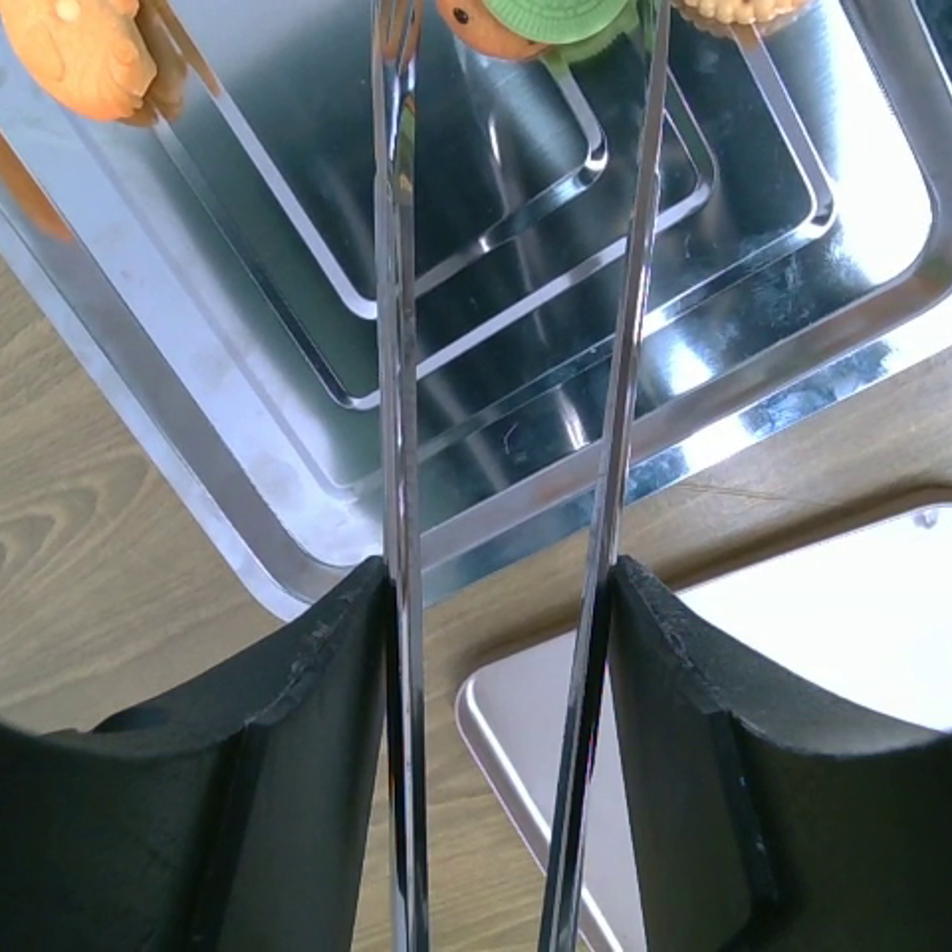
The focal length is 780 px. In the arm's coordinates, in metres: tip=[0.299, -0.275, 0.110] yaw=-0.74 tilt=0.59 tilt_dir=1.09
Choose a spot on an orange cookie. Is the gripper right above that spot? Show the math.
Orange cookie: at (80, 48)
Where the gripper would land: (556, 440)
Gap right in the image ≈ -0.130 m
Gap up in the image ≈ 0.113 m
Image right, in the arm's axes = (cos(yaw), sin(yaw)) = (cos(-0.74), sin(-0.74)) = (0.738, -0.674)
Image up, in the arm's axes = (-sin(yaw), cos(yaw)) = (0.674, 0.738)
Move = gap right · image right + gap up · image up = -0.130 · (0.738, -0.674) + 0.113 · (0.674, 0.738) = (-0.020, 0.171) m
New position = tip + move = (0.299, -0.275) + (-0.020, 0.171) = (0.279, -0.104) m
Distance to move = √((-0.020)² + 0.171²) = 0.172 m
Lined up (within 0.02 m)? 0.172 ≥ 0.02, so no
